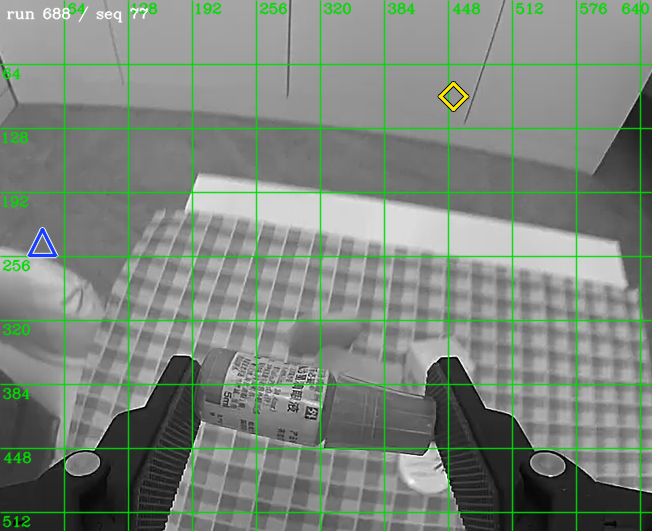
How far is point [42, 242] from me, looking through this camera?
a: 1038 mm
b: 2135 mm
a
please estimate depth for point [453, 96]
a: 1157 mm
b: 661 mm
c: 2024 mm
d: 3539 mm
a
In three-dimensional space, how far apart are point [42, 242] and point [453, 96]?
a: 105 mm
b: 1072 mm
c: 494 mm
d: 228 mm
b
